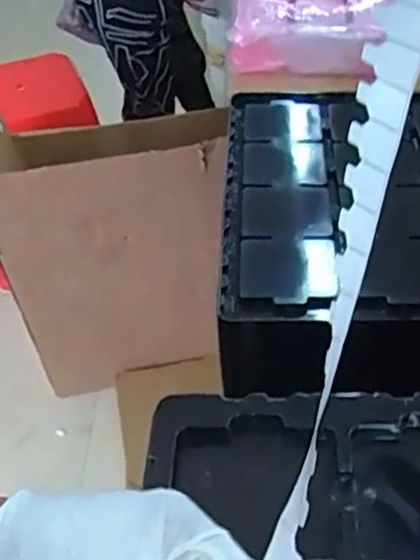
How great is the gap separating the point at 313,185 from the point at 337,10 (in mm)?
601

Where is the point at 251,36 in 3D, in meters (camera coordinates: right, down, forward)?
(0.069, -0.411, 1.139)

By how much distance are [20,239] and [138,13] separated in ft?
1.960

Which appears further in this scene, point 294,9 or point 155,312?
point 155,312

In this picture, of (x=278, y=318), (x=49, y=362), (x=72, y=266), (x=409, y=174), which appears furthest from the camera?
(x=49, y=362)

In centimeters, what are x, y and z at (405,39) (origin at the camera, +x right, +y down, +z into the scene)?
(9.2, -11.3, 31.3)

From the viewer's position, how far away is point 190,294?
1.427m

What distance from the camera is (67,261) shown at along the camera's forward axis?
55.29 inches

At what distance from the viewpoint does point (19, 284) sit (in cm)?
142.3

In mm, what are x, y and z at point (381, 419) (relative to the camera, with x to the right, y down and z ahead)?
(107, 86, 433)

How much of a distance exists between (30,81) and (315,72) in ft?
2.902

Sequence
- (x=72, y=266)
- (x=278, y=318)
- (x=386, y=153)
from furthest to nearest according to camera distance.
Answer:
(x=72, y=266) → (x=278, y=318) → (x=386, y=153)

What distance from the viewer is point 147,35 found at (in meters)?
1.581

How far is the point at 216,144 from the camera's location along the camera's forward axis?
3.920ft

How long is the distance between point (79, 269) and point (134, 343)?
23.5cm

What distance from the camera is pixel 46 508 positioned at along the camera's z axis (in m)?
0.311

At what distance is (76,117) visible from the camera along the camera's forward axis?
1.666 m

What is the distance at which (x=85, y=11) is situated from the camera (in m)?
1.572

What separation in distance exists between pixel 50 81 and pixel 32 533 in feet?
5.199

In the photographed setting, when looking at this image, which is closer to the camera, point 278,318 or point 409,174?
point 278,318

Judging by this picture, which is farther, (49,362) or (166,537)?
(49,362)

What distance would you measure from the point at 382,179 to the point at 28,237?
110.1 cm

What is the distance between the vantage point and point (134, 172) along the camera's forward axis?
1.231 metres
